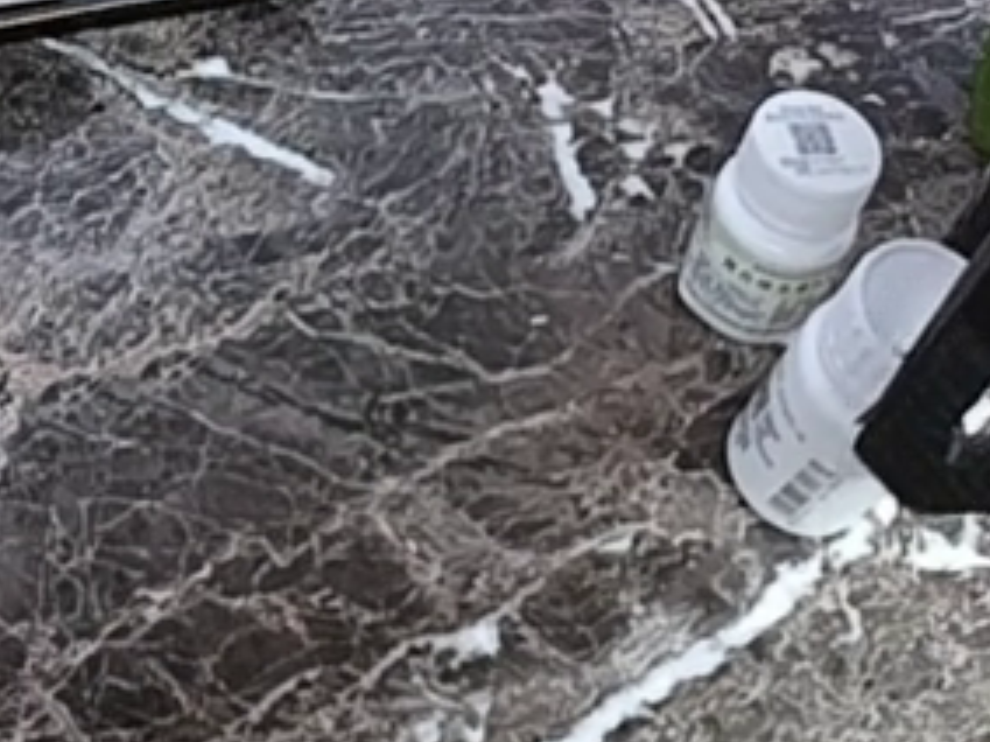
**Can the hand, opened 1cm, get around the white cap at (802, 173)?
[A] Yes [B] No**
B

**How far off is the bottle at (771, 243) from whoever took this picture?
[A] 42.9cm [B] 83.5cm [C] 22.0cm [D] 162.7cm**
C

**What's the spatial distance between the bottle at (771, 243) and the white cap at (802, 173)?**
1.7cm

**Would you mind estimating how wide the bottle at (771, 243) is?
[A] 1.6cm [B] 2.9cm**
B

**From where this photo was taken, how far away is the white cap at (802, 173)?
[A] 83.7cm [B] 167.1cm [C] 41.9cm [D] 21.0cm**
D

